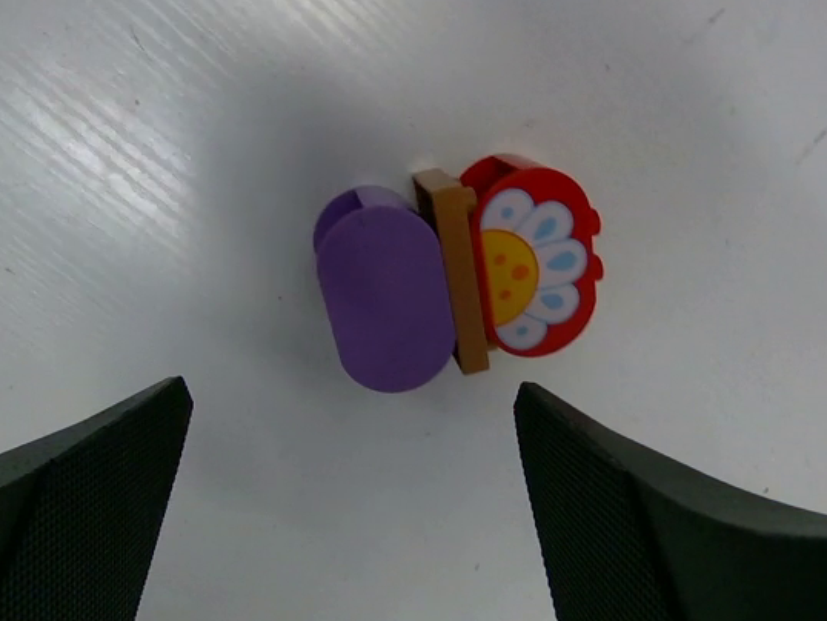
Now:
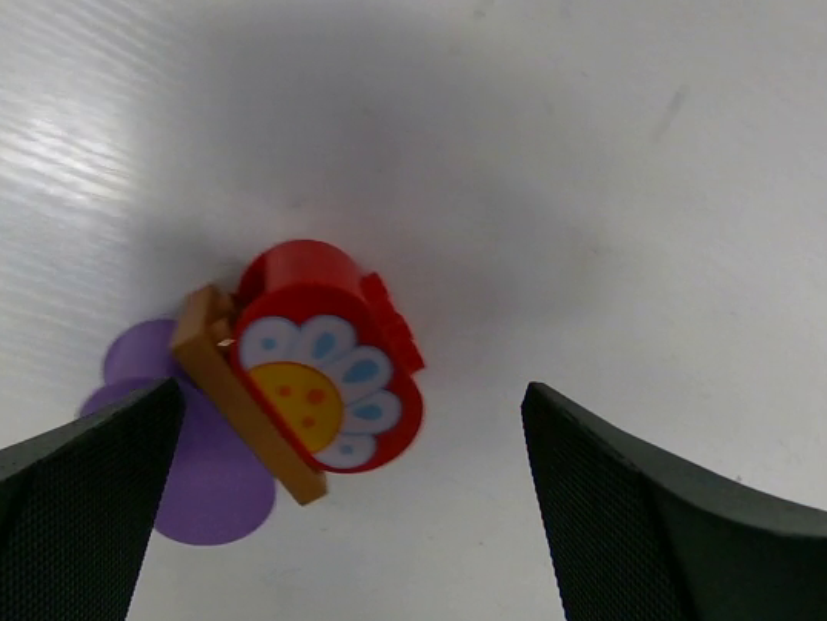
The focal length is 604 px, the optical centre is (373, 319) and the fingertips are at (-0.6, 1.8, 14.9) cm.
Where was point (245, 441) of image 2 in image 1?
[450, 297]
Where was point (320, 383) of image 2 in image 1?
[529, 261]
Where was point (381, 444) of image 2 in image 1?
[549, 335]
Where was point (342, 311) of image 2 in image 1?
[570, 203]
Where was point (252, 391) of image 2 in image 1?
[477, 252]
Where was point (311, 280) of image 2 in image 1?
[556, 170]
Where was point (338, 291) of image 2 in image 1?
[575, 185]
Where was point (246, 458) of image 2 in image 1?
[444, 314]
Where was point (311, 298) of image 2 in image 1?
[552, 185]
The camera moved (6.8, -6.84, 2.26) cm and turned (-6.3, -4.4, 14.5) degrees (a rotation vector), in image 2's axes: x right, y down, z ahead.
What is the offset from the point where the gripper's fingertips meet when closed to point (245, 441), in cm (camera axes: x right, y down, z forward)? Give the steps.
Match in image 1: (450, 297)
Lens distortion: small
Without the rotation = (450, 297) rotated by (6.3, 4.4, -14.5) degrees = (482, 205)
Parallax in x = 482 - 245 = 237 px
Pixels from centre = 482 - 373 = 109 px
Depth = (focal length * move right - pixels from centre * move ahead) / parallax = (604 * 6.8 - 109 * 2.26) / 237 = (4107.2 - 246.34) / 237 = 3860.86 / 237 = 16.3 cm
Right of the camera = (x - centre x) * depth / focal length = (245 - 373) * 16.3 / 604 = -3.5 cm
Down from the camera = (y - centre y) * depth / focal length = (441 - 319) * 16.3 / 604 = 3.3 cm
Offset = (right, down, depth) - fingertips = (-3.5, 3.3, 16.3) - (-0.6, 1.8, 14.9) = (-2.9, 1.5, 1.4) cm
Between the fingers? no
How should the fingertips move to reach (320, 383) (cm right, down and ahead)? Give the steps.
Match in image 1: (529, 261)
Lens distortion: small
Without the rotation = (529, 261) rotated by (6.3, 4.4, -14.5) degrees = (554, 146)
Parallax in y = 146 - 383 = -237 px
Pixels from centre = 146 - 319 = -173 px
Depth = (focal length * move down - pixels from centre * move ahead) / parallax = (604 * (-6.84) - (-173) * 2.26) / (-237) = (-4131.36 - (-390.98)) / (-237) = -3740.38 / (-237) = 15.8 cm
Right of the camera = (x - centre x) * depth / focal length = (320 - 373) * 15.8 / 604 = -1.4 cm
Down from the camera = (y - centre y) * depth / focal length = (383 - 319) * 15.8 / 604 = 1.7 cm
Offset = (right, down, depth) - fingertips = (-1.4, 1.7, 15.8) - (-0.6, 1.8, 14.9) = (-0.8, -0.1, 0.9) cm
Between the fingers? maybe
